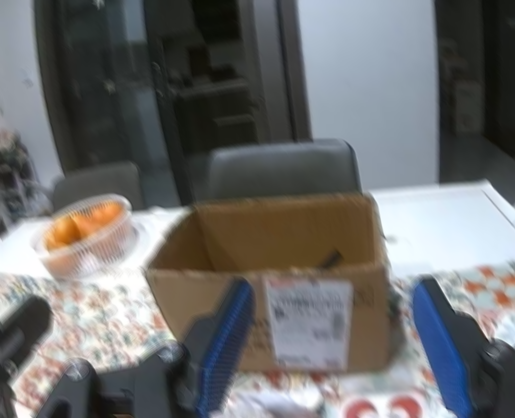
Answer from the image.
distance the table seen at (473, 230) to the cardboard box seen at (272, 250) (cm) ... 36.2
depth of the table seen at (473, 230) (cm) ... 50.8
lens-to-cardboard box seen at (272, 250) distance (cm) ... 44.4
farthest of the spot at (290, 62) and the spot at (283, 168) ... spot at (290, 62)
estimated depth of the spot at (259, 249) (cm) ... 44.8
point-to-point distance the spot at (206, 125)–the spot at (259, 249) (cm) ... 334.8
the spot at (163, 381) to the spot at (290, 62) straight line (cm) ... 149.6
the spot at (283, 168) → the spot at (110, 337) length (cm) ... 52.7
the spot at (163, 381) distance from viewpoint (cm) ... 7.2
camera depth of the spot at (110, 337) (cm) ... 46.4
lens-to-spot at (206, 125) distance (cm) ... 360.6
